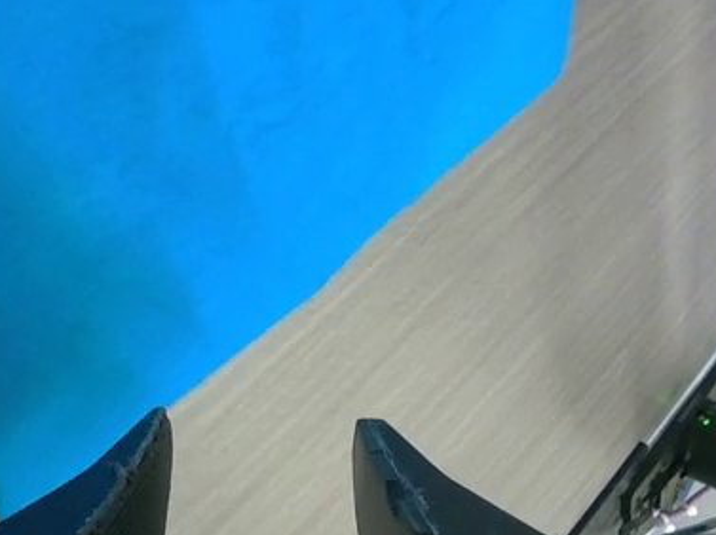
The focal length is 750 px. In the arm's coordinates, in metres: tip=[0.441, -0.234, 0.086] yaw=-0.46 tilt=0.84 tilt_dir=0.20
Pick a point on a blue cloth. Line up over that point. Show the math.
Blue cloth: pixel (46, 129)
Spot straight below the gripper: (156, 360)
Gap right in the image ≈ -0.022 m
Gap up in the image ≈ 0.055 m
Image right, in the arm's axes = (cos(yaw), sin(yaw)) = (cos(-0.46), sin(-0.46)) = (0.896, -0.444)
Image up, in the arm's axes = (-sin(yaw), cos(yaw)) = (0.444, 0.896)
Move = gap right × image right + gap up × image up = -0.022 × (0.896, -0.444) + 0.055 × (0.444, 0.896) = (0.005, 0.059) m
New position = tip + move = (0.441, -0.234) + (0.005, 0.059) = (0.446, -0.175) m
Distance to move = √(0.005² + 0.059²) = 0.059 m
Already lined up (within 0.02 m)? 0.059 ≥ 0.02, so no
